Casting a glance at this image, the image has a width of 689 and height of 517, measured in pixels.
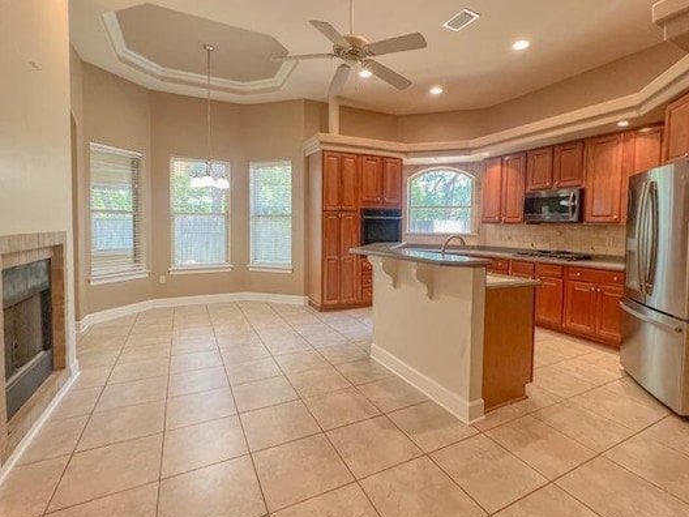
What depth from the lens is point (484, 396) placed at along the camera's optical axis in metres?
2.57

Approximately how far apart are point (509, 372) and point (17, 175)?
11.7ft

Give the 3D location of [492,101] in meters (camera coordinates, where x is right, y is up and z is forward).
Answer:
(2.42, 2.57, 5.47)

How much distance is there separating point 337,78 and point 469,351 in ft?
8.85

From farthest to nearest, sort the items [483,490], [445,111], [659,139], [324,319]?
[445,111], [324,319], [659,139], [483,490]

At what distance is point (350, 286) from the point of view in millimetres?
5531

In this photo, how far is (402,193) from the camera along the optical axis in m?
5.92

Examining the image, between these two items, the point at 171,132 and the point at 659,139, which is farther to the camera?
the point at 171,132

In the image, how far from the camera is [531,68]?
427 centimetres

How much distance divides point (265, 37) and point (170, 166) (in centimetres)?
270

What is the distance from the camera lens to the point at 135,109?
5.11 m

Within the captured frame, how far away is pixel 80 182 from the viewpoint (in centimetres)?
440

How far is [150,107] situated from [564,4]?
5.51 meters

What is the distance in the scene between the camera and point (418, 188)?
6343mm

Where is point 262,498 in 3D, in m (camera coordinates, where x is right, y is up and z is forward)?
(-0.40, -1.19, 1.83)

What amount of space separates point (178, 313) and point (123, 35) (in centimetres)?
367

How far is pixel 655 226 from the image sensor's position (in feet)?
8.62

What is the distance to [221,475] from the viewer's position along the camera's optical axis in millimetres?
1987

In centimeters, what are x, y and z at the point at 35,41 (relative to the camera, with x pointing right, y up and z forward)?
(-211, 149, 237)

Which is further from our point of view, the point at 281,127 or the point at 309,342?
the point at 281,127

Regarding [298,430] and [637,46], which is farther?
[637,46]

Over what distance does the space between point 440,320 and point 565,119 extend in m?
3.13

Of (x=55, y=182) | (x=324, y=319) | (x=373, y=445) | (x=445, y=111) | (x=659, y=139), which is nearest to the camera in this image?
(x=373, y=445)
